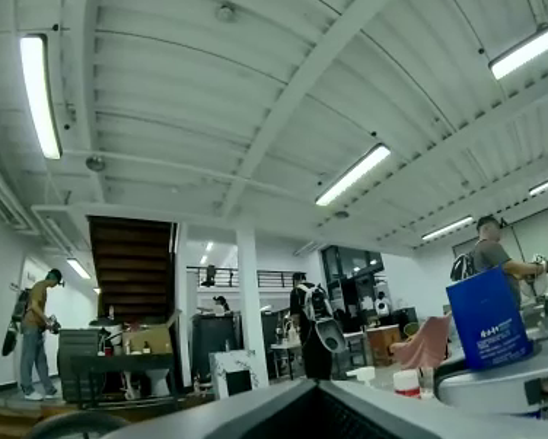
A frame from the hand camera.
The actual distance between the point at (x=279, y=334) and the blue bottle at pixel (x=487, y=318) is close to 3.29 m.
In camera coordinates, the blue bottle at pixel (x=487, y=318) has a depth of 0.11 m.
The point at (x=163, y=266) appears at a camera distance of 3.51 m.
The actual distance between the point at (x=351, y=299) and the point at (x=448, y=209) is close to 2.86 m.
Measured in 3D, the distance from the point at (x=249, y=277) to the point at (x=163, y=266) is 1.60 m.
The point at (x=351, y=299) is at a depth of 4.52 m.
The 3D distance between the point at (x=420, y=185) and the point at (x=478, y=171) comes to 1.02 m.
